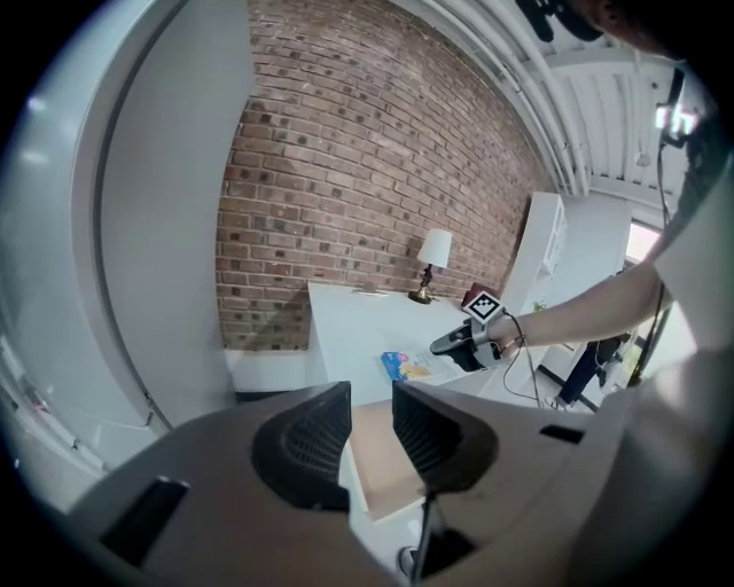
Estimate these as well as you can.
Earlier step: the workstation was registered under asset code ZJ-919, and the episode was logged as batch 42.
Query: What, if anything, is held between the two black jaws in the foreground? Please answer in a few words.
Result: Nothing
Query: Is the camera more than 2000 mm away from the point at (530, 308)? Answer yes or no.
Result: no
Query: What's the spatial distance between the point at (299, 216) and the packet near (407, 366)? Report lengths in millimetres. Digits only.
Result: 657
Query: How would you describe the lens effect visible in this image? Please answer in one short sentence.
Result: The image shows strong fisheye distortion, with dark, curved edges around the view.
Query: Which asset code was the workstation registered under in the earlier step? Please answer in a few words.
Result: ZJ-919
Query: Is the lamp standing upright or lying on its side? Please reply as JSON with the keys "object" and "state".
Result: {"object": "lamp", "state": "upright"}
